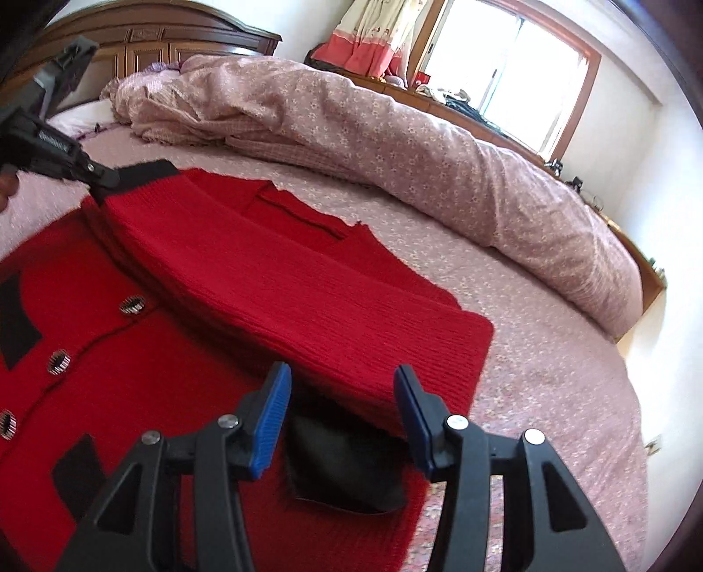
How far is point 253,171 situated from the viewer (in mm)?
365

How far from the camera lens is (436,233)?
38.1 centimetres

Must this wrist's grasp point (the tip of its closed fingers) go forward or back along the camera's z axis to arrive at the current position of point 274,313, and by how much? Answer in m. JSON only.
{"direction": "forward", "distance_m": 0.022}

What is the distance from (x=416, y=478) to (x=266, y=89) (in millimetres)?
532

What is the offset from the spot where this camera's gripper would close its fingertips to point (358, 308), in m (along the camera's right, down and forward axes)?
(0.011, -0.032, 0.050)

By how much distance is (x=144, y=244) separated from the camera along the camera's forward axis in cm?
15.7

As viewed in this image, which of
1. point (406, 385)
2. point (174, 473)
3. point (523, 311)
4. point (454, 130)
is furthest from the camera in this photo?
point (454, 130)

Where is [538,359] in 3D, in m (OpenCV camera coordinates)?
(0.231, 0.067, 0.245)

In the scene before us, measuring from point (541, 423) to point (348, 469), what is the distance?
20.3 centimetres

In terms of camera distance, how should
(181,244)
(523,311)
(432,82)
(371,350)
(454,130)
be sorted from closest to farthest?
1. (371,350)
2. (181,244)
3. (523,311)
4. (454,130)
5. (432,82)

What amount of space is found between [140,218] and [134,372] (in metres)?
0.140

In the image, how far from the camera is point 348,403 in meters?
0.125

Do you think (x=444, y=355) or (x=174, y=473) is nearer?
(x=174, y=473)

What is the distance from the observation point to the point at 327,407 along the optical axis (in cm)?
13.0

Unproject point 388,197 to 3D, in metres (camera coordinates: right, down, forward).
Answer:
(0.081, -0.173, 0.422)

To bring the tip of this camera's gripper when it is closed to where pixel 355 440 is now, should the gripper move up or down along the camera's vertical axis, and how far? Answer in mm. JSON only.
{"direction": "down", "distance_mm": 31}

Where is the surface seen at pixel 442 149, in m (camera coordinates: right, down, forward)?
(0.151, -0.223, 0.331)

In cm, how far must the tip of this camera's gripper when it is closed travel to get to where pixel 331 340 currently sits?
2.3

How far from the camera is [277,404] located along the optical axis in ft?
0.287

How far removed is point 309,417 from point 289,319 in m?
0.056

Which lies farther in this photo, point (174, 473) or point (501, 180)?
point (501, 180)

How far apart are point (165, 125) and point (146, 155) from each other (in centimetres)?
10.7

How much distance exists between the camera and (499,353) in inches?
9.18

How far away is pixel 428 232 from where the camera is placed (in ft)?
1.226

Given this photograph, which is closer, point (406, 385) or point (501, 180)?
point (406, 385)

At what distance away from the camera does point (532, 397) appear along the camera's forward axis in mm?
203

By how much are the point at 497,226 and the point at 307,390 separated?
0.385 meters
